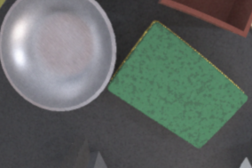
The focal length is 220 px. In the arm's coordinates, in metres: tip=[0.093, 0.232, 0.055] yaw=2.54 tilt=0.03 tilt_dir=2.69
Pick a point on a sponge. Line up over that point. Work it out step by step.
Sponge: at (176, 86)
Where the gripper would land: (163, 95)
Error right in the picture ≈ 0.011 m
Error up in the picture ≈ 0.007 m
Picture right, in the arm's axes = (cos(yaw), sin(yaw)) = (cos(2.54), sin(2.54)) = (-0.824, 0.566)
Picture up, in the arm's axes = (-sin(yaw), cos(yaw)) = (-0.566, -0.824)
Move = error right × picture right + error up × picture up = 0.011 × (-0.824, 0.566) + 0.007 × (-0.566, -0.824) = (-0.013, 0.000) m
Goal = tip + move = (0.093, 0.232) + (-0.013, 0.000) = (0.080, 0.232) m
Length of the move = √((-0.013)² + 0.000²) = 0.013 m
Already lined up (within 0.02 m)? 0.013 < 0.02, so yes
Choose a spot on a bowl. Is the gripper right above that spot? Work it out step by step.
Bowl: at (57, 48)
Where the gripper would land: (163, 95)
Error right in the picture ≈ -0.096 m
Error up in the picture ≈ 0.038 m
Picture right, in the arm's axes = (cos(yaw), sin(yaw)) = (cos(2.54), sin(2.54)) = (-0.824, 0.566)
Picture up, in the arm's axes = (-sin(yaw), cos(yaw)) = (-0.566, -0.824)
Move = error right × picture right + error up × picture up = -0.096 × (-0.824, 0.566) + 0.038 × (-0.566, -0.824) = (0.058, -0.086) m
Goal = tip + move = (0.093, 0.232) + (0.058, -0.086) = (0.151, 0.146) m
Length of the move = √(0.058² + (-0.086)²) = 0.104 m
Lined up (within 0.02 m)? 0.104 ≥ 0.02, so no
